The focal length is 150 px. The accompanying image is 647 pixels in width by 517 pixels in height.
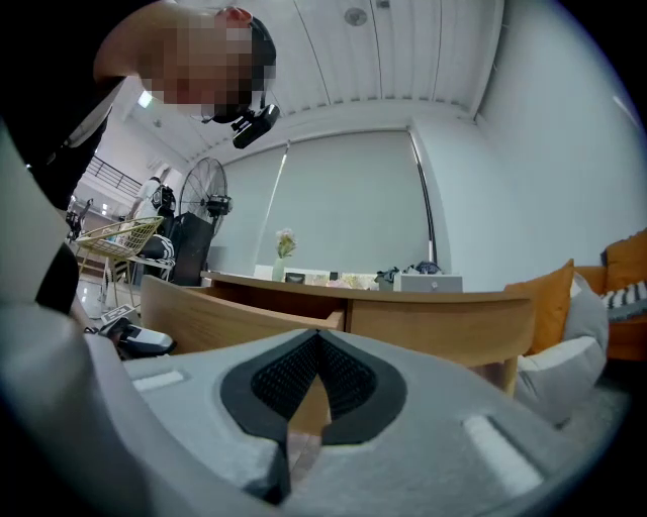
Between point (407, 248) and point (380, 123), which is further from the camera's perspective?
point (380, 123)

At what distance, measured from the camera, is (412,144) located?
1.478 meters

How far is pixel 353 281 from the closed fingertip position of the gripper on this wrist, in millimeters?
1225

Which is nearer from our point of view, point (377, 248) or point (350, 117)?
point (377, 248)

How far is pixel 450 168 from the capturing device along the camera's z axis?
107.2 centimetres

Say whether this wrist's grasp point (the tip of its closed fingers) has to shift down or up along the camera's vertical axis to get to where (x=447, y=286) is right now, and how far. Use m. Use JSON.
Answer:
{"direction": "down", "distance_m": 0.049}

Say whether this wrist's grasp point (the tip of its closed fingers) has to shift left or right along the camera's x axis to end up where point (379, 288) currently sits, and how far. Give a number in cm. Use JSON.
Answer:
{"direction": "right", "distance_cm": 40.8}

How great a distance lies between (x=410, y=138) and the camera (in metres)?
1.505

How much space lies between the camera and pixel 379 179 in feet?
4.814

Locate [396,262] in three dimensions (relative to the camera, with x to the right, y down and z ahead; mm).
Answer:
(625, 41, 1239)

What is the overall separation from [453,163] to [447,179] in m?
0.263

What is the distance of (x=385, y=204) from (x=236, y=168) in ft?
8.155

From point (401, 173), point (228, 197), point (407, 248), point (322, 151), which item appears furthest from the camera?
point (322, 151)

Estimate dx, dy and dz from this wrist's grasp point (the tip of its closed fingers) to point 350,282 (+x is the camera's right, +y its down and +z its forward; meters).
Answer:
(0.235, 0.163, 1.192)

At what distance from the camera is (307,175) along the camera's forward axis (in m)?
1.710

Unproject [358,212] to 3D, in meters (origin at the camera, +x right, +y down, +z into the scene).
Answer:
(0.335, -0.434, 1.433)

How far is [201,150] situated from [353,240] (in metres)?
3.530

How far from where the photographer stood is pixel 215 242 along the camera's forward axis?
183.4 cm

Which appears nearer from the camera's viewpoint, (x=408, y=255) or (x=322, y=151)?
(x=408, y=255)

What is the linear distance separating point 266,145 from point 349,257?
224.3 centimetres

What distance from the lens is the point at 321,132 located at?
5.926 ft

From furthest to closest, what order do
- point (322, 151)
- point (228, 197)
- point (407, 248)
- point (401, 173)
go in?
point (322, 151), point (401, 173), point (407, 248), point (228, 197)

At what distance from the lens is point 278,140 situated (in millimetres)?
1978

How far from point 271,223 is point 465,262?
183.7 cm

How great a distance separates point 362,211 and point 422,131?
122.2 centimetres

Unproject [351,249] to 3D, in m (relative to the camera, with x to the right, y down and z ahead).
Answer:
(0.247, -0.066, 1.361)

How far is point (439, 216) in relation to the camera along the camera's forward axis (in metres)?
1.089
